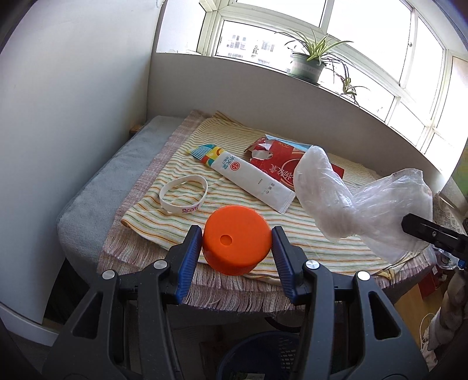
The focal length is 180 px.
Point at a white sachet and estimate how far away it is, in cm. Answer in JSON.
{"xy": [249, 175], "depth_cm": 26.5}
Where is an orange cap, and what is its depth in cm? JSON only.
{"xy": [236, 240], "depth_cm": 10.4}
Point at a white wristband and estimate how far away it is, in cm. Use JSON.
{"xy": [184, 194], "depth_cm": 23.3}
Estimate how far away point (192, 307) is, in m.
0.144
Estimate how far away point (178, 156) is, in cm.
29.5
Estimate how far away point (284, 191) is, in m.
0.252
